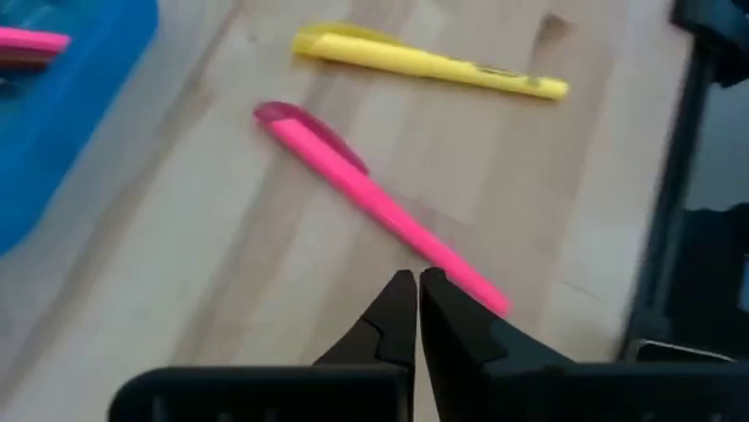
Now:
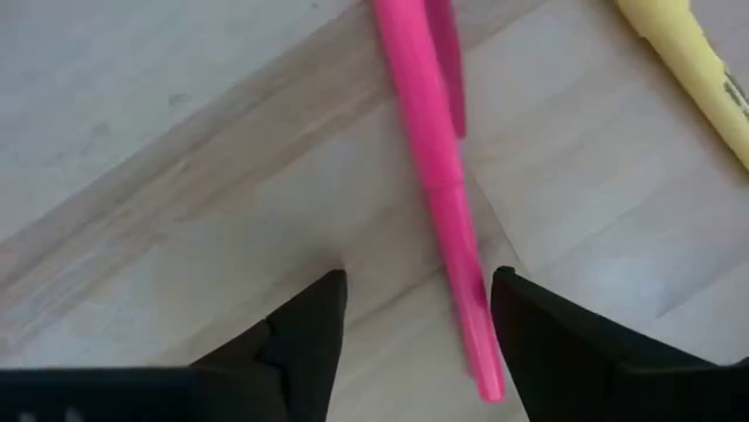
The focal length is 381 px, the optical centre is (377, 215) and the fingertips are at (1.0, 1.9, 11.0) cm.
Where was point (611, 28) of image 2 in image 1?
[405, 84]
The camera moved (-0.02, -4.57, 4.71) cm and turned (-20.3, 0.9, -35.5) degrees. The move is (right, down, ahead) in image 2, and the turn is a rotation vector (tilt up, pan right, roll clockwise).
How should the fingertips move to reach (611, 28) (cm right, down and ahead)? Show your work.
Match in image 1: (405, 84)
Lens distortion: small
Corrected for the turn = (405, 84) rotated by (20.3, -0.9, 35.5) degrees = (535, -34)
Shift in x = 535 - 611 = -76 px
Pixels from centre = 535 - 377 = 158 px
Depth = (focal length · move right - pixels from centre · move ahead) / shift = (381 · (-0.02) - 158 · 4.71) / (-76) = (-7.62 - 744.18) / (-76) = -751.8 / (-76) = 9.9 cm
Right of the camera = (x - centre x) · depth / focal length = (611 - 377) · 9.9 / 381 = 6.1 cm
Down from the camera = (y - centre y) · depth / focal length = (28 - 215) · 9.9 / 381 = -4.9 cm
Offset = (right, down, depth) - fingertips = (6.1, -4.9, 9.9) - (1.0, 1.9, 11.0) = (5.1, -6.8, -1.1) cm
Between the fingers? no
